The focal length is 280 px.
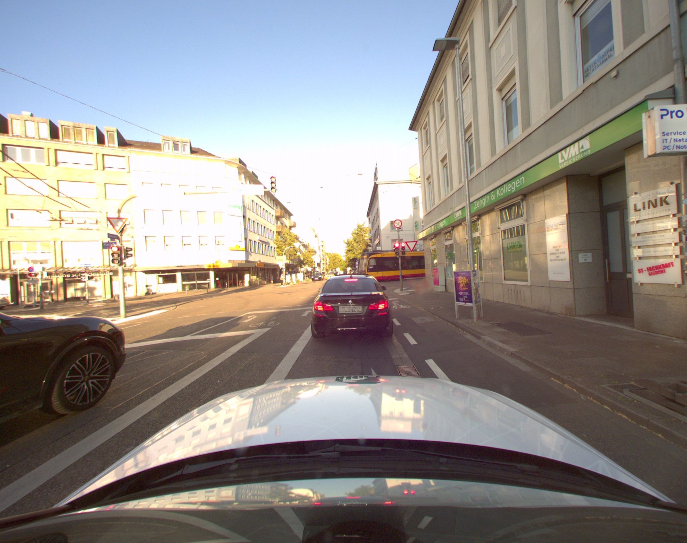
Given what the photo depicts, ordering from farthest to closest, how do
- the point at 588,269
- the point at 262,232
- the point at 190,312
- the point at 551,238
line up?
the point at 262,232 > the point at 190,312 > the point at 551,238 > the point at 588,269

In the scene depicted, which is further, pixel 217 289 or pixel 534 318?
pixel 217 289

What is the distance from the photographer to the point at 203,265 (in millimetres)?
33119

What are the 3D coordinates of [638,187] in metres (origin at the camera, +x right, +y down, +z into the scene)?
(5.14, -1.45, 4.60)

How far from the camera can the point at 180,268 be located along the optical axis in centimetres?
3225

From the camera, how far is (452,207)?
13.5 meters

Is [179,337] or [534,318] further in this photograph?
[179,337]

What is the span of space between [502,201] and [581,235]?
2.73 meters

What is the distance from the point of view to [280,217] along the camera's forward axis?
56852 mm

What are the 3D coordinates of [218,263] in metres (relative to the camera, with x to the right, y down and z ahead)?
(-14.90, -0.89, 33.69)

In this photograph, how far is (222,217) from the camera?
35734 mm

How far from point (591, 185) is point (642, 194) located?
1871mm

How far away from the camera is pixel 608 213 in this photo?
19.6 ft

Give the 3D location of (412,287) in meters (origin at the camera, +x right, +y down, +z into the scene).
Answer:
(4.96, 1.16, 19.73)

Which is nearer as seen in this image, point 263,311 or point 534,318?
point 534,318

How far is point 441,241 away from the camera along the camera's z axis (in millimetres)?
15286

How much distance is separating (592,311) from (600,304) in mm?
257

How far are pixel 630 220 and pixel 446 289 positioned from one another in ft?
34.2

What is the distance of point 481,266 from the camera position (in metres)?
10.5

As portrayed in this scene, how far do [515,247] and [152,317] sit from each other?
14.8m

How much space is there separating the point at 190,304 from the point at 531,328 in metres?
17.9

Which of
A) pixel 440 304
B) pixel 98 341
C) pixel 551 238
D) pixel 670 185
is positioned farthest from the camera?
pixel 440 304

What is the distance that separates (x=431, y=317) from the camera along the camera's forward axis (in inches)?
318
